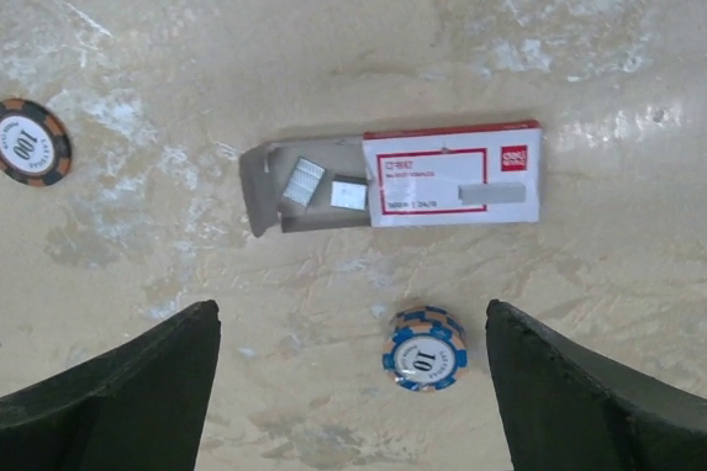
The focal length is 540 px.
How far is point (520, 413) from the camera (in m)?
0.12
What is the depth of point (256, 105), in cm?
21.9
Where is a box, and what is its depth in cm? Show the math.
Pixel: (449, 176)
Endpoints: (242, 186), (538, 171)
Size in pixels = sqrt((538 - 242)^2 + (186 - 171)^2) = 296 px
Real size: about 11.9 cm
Depth = focal length * real size / size in pixels = 540 * 11.9 / 296 = 21.7 cm
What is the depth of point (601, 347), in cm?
25.8
